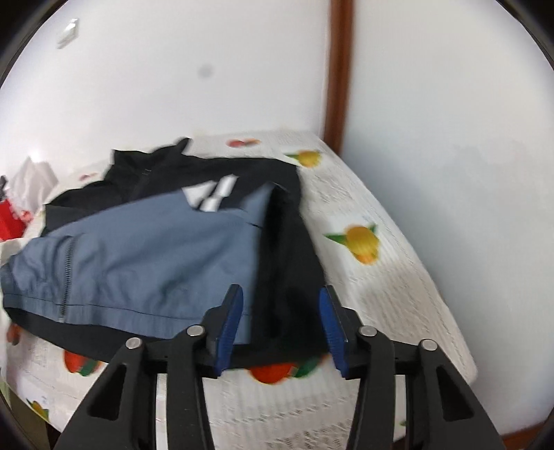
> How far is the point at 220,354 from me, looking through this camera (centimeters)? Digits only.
6.6
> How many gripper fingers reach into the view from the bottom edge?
Two
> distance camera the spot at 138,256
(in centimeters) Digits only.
18.9
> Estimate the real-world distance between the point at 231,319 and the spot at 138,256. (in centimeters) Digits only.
16.6
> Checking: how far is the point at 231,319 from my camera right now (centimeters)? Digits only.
8.6
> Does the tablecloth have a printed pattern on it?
Yes, the tablecloth has a printed pattern.
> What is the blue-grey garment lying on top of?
The blue-grey garment is lying on top of a black piece of clothing on the table.
